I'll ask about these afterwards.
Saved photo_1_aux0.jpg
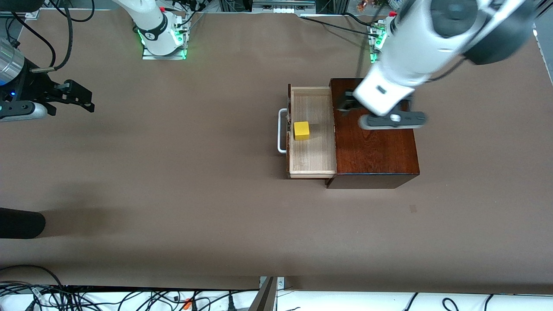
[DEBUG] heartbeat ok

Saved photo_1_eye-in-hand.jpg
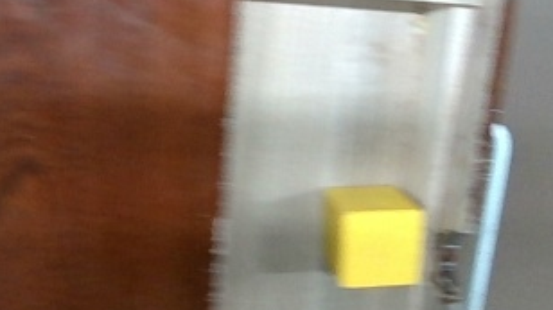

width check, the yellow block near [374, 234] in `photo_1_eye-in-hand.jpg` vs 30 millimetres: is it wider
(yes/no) Yes.
